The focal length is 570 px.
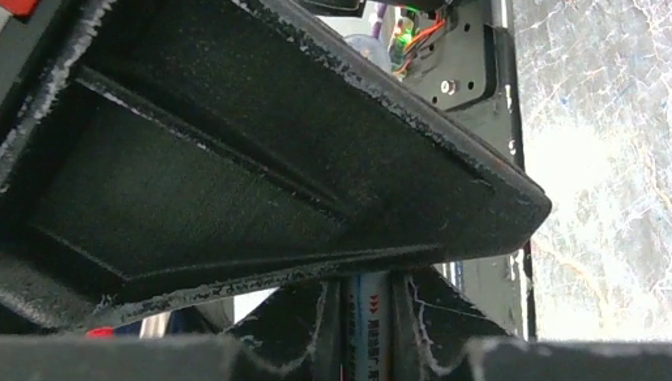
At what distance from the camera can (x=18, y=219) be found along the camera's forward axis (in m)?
0.091

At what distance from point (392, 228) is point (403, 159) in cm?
1.3

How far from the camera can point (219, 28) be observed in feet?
0.279

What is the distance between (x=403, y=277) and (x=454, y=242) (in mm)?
11

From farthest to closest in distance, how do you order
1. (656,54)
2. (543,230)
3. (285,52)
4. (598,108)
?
(543,230) → (598,108) → (656,54) → (285,52)

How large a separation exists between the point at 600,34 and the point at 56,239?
0.911ft

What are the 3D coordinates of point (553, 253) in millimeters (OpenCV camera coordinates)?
(123, 36, 310)

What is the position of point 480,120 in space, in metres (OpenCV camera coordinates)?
(0.097, -0.046, 0.367)

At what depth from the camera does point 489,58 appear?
0.352 m

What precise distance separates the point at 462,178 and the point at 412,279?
0.067 ft

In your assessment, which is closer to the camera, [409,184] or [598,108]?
[409,184]

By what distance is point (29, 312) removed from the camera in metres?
0.094

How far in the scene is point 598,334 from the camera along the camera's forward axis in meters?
0.282

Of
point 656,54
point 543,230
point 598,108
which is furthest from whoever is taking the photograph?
point 543,230

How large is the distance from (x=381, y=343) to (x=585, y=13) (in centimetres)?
26.0

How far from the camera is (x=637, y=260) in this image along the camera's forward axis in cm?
26.3

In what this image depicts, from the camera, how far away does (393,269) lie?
0.104 meters

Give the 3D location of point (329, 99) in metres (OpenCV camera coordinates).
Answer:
(-0.001, -0.015, 0.091)

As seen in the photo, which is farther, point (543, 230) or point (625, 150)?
point (543, 230)

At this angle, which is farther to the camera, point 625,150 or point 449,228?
point 625,150

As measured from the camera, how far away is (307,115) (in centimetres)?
9.2

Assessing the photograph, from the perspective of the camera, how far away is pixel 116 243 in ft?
0.319

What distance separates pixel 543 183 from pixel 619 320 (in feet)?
0.279
